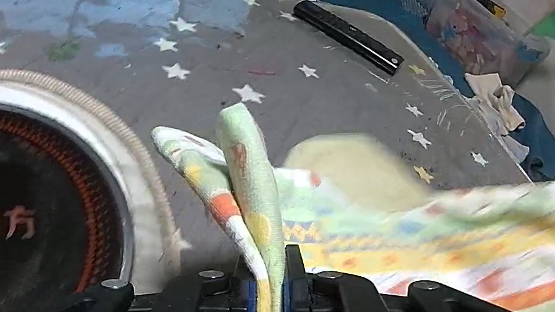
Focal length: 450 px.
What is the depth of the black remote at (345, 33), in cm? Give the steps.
Real size ≈ 16.2 cm
Edges: (296, 3), (399, 67)
Apparent size = √((399 - 296)² + (67 - 3)²) = 121 px
Distance from the camera = focal length × real size / apparent size = 450 × 16.2 / 121 = 60.2 cm
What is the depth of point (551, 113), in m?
1.417
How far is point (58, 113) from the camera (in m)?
0.318
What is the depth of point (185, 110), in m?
0.369
